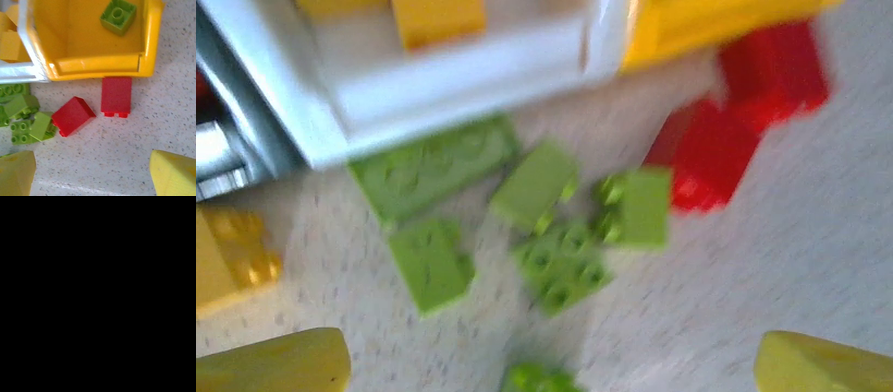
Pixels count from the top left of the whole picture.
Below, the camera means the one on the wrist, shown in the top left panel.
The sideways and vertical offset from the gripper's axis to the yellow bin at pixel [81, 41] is 1 inch left and 2 inches up.
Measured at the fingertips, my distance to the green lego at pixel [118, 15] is 7 inches.
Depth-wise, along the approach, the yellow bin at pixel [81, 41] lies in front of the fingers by 6 inches.
